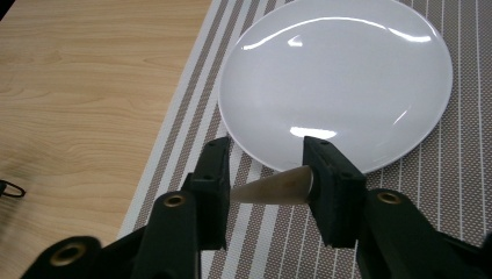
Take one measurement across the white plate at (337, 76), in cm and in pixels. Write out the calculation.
Real size ≈ 19.8 cm
Edges: (221, 86), (450, 86)
Size in the image = 450 − 221 = 229 px
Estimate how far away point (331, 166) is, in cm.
8.0
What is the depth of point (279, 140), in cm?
23.4
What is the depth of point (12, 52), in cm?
45.2
